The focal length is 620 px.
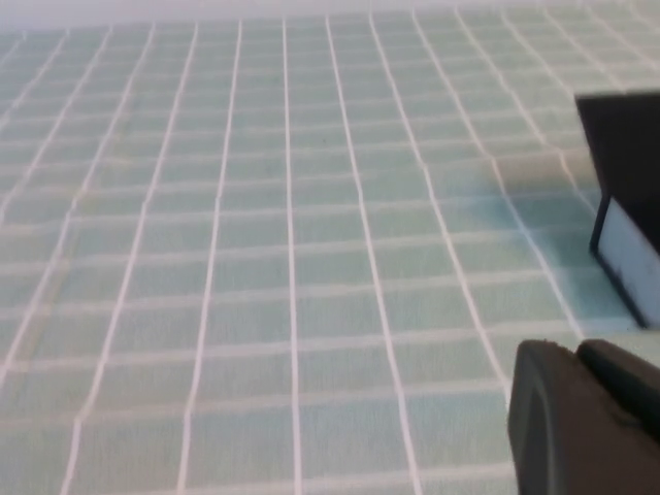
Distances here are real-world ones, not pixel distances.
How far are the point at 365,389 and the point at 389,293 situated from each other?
6.9 centimetres

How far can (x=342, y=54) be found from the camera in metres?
0.631

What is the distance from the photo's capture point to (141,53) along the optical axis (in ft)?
2.160

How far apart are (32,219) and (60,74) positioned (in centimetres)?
25.8

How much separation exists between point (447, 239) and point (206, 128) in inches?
9.41

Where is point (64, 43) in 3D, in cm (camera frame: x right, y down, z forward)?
(-28.6, -23.3, 68.7)

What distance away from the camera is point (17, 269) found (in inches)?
15.00

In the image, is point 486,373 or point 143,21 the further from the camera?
point 143,21

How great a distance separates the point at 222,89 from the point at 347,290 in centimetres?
30.5

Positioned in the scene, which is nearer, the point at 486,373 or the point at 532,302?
the point at 486,373

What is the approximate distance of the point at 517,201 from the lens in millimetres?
414

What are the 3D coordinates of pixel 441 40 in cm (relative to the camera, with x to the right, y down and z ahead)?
(11.9, -22.3, 64.7)

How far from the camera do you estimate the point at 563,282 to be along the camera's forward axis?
349 mm

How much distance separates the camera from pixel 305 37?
67.3 centimetres

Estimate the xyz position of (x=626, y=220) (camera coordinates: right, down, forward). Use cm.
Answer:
(15.9, -1.9, 33.2)

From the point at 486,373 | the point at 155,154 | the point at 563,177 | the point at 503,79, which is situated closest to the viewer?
the point at 486,373

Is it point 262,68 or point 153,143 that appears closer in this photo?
point 153,143

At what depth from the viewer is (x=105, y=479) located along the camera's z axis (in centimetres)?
26.6

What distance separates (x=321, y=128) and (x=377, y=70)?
0.414 ft

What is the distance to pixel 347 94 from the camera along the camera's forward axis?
0.558m

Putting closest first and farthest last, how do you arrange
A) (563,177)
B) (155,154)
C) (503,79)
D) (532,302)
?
(532,302) → (563,177) → (155,154) → (503,79)

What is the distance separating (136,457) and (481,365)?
165mm

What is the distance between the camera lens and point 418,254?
375 millimetres
